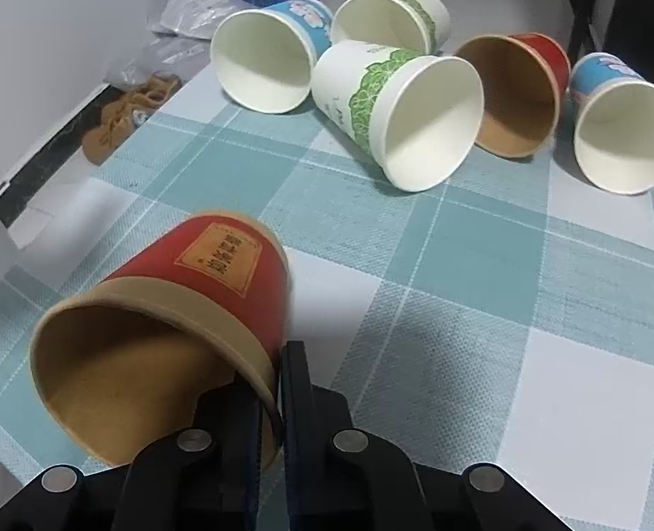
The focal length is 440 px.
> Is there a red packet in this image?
nope
> Point to the checked table.
<510, 315>
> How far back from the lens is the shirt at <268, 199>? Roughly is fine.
No shirt in view, so I can't say.
> Does this frame include the red paper cup?
yep
